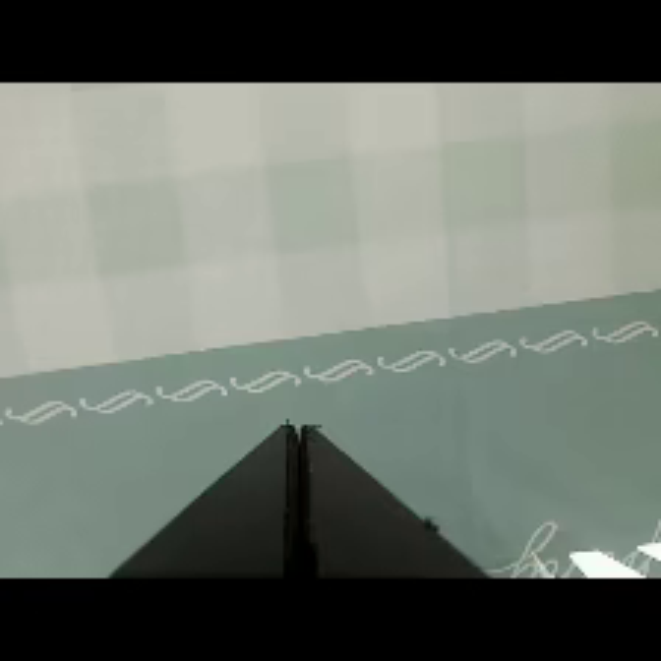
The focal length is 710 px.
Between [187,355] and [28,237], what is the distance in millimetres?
87

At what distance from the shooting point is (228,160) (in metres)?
0.311

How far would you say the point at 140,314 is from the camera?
323 millimetres

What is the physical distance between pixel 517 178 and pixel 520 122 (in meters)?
0.024

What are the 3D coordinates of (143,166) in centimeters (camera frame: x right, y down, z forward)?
(-7.2, -7.6, 30.9)

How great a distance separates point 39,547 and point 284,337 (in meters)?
0.156

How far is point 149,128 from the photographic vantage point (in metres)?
0.305

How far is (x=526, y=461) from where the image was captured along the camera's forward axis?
1.157 feet

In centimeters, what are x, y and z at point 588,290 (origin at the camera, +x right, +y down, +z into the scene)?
(13.3, -2.4, 33.7)

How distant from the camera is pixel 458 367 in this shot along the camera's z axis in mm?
340

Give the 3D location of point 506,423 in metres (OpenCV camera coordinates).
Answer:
(0.097, 0.040, 0.348)

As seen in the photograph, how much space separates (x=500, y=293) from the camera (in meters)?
0.334

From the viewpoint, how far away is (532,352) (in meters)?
0.341

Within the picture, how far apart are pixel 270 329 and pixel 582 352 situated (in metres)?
0.152

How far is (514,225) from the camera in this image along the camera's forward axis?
327 millimetres

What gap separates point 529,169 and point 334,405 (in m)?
0.141

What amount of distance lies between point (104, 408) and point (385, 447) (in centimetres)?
13.5

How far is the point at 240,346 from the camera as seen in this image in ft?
1.084
